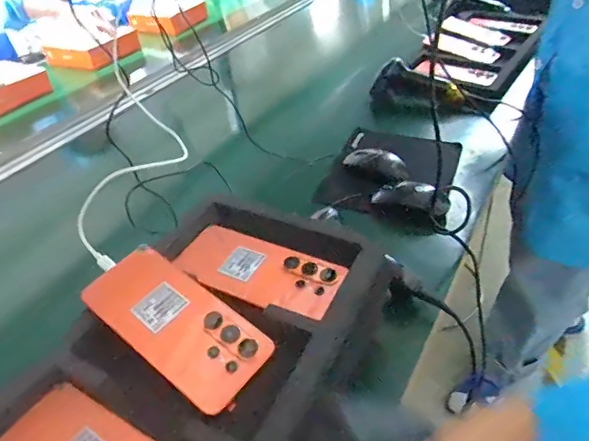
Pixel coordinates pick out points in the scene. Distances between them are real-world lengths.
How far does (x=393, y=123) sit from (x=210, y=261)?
50.2 cm

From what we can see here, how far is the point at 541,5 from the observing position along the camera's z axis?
1.270 meters

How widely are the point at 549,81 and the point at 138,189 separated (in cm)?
79.0

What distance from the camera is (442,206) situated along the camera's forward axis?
2.210 feet

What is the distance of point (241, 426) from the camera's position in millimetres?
335

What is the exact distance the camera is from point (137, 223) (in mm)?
653

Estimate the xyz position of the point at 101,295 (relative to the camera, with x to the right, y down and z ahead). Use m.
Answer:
(-0.173, 0.067, 0.415)

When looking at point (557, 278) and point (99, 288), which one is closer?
point (99, 288)

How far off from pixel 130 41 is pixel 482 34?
96.2cm

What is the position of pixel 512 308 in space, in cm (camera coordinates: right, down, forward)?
(51.2, 20.7, 108.7)

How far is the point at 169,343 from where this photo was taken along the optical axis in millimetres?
387

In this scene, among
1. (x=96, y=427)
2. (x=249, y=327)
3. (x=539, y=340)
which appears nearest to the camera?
(x=96, y=427)

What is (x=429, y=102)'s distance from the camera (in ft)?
2.964

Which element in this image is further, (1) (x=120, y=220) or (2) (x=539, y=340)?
(2) (x=539, y=340)

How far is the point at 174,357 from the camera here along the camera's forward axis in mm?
379

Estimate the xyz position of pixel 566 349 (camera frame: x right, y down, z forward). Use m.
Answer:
(0.767, 0.364, 1.307)

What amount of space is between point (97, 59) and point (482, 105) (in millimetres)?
1015

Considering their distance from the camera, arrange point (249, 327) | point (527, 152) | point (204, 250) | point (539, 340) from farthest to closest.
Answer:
point (539, 340)
point (527, 152)
point (204, 250)
point (249, 327)

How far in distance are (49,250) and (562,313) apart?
1057mm

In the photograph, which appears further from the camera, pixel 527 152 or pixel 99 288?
pixel 527 152

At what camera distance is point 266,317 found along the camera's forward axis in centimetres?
40.2

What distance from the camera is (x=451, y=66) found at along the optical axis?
104.3 centimetres

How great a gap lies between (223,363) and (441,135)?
28.19 inches
